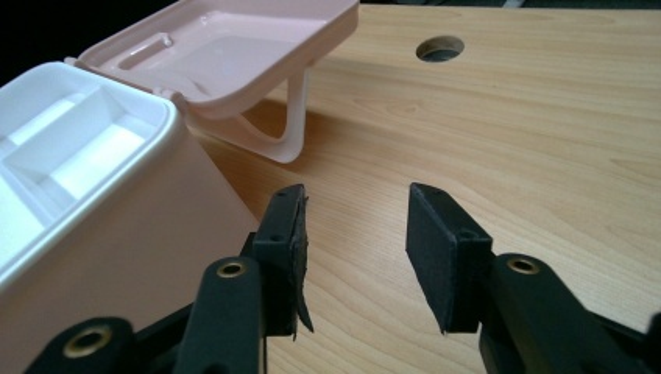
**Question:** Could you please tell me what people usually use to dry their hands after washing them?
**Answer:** A towel

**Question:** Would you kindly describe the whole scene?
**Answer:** A pale pink box with a white divided tray stands open on the left, with its lid swung back and a loop-shaped handle hanging beneath the lid. Two black gripper fingers reach in from the bottom of the view with a gap between them. The light wood-grain surface around them is mostly bare, apart from a round hole near the top, and the background is dark.

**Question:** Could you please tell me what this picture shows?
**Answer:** A black two-fingered gripper is held over a wooden surface beside an open pale pink box with a white compartmented tray inside.

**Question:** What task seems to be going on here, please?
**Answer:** Possibly opening or closing a box

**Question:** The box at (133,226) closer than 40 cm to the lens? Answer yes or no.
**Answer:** yes

